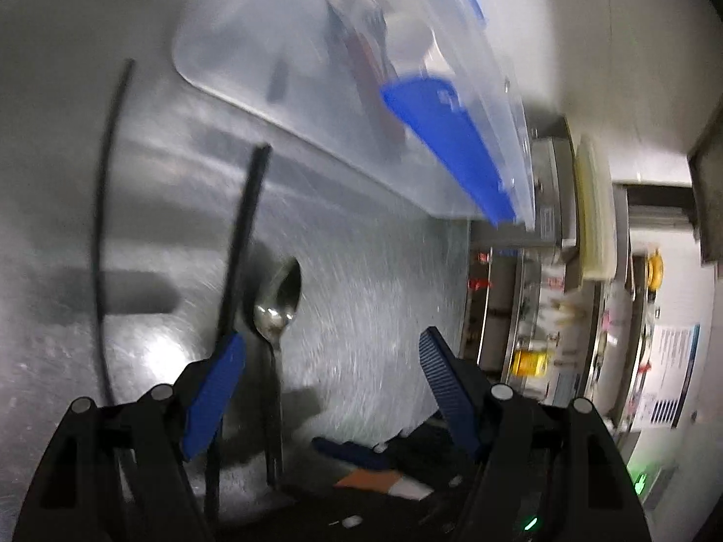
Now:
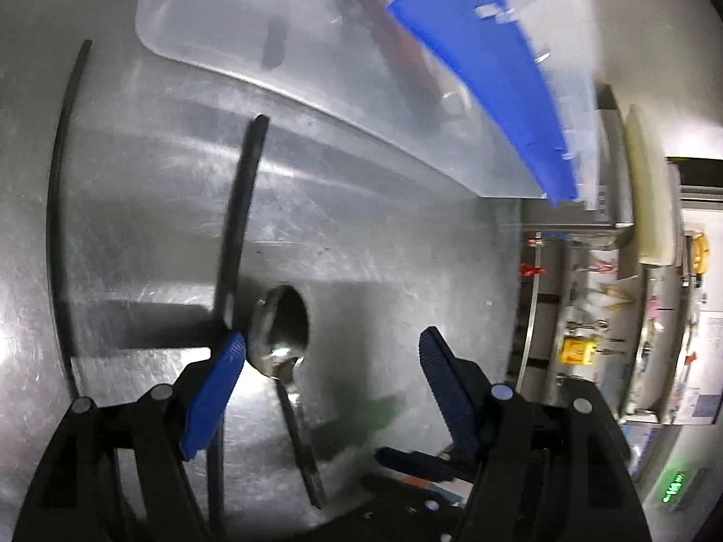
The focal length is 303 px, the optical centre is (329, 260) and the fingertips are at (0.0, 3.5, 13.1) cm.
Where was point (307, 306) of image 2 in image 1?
[301, 285]
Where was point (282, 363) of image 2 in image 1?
[281, 325]
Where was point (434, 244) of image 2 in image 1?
[391, 255]
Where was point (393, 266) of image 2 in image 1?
[357, 271]
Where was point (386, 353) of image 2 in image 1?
[349, 344]
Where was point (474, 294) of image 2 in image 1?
[426, 301]
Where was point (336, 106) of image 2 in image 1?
[321, 138]
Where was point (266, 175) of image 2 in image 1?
[266, 191]
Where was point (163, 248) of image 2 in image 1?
[186, 244]
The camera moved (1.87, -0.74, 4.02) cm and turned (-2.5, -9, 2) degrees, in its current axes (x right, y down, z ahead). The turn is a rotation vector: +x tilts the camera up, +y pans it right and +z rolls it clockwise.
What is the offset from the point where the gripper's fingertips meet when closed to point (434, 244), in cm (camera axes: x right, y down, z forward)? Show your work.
Match in image 1: (391, 255)
Lens distortion: small
With the camera's turn undone = (391, 255) rotated by (2.5, 9, -2) degrees = (442, 238)
Disparity in x = 442 - 434 = 8 px, too small to triangulate
Depth: about 25.6 cm
Right of the camera: about 9.3 cm
Down from the camera: about -1.4 cm
From the fingertips = (right, down, depth) - fingertips = (9.3, -1.4, 25.6) - (0.0, 3.5, 13.1) = (9.3, -4.9, 12.5) cm
Would the fingertips close on that exact spot? no
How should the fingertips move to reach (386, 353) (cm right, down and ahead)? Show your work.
Match in image 1: (349, 344)
Lens distortion: small
With the camera's turn undone = (349, 344) rotated by (2.5, 9, -2) degrees = (400, 330)
Disparity in y = 330 - 353 = -23 px
Pixels from centre = 330 - 260 = 70 px
Depth = (focal length * move down - pixels from centre * move ahead) / disparity = (303 * (-0.74) - 70 * 4.02) / (-23) = (-224.22 - 281.4) / (-23) = -505.62 / (-23) = 22.0 cm
Right of the camera: about 4.3 cm
Down from the camera: about 7.1 cm
From the fingertips = (right, down, depth) - fingertips = (4.3, 7.1, 22.0) - (0.0, 3.5, 13.1) = (4.3, 3.6, 8.9) cm
Would the fingertips close on that exact spot? no
